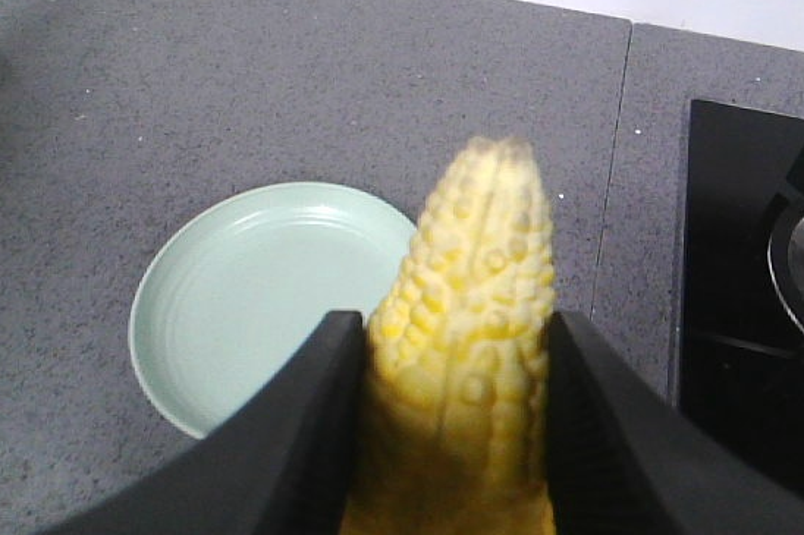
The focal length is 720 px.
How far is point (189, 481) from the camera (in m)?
0.070
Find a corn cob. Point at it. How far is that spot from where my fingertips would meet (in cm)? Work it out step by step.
Where the fingertips would meet: at (457, 363), depth ~ 12.0 cm
Corn cob: at (449, 481), depth ~ 10.1 cm
Forward = object depth - fingertip depth = 10.1 - 12.0 = -1.9 cm
Right of the fingertips ~ -0.1 cm
Down from the fingertips ~ 1.1 cm
Total distance = sqrt(forward**2 + right**2 + down**2) = sqrt((-1.9)**2 + (-0.1)**2 + 1.1**2) = 2.2 cm
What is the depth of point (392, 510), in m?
0.102
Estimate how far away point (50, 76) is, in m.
0.640
